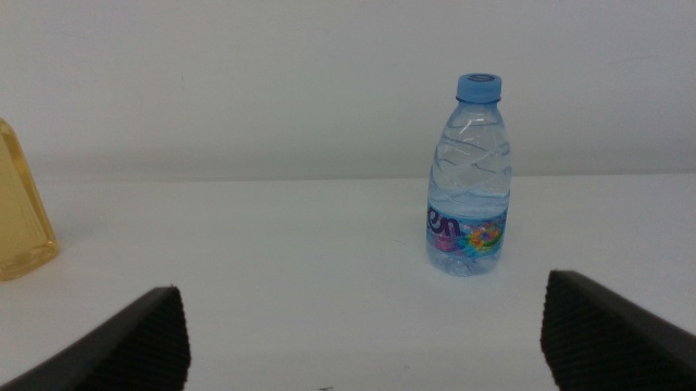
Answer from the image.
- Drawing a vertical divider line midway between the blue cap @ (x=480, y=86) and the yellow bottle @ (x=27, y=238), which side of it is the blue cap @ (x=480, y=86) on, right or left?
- right
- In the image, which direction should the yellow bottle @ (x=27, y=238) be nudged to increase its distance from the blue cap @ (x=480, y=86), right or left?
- left
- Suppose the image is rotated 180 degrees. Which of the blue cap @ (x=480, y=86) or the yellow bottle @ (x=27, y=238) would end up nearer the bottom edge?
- the blue cap
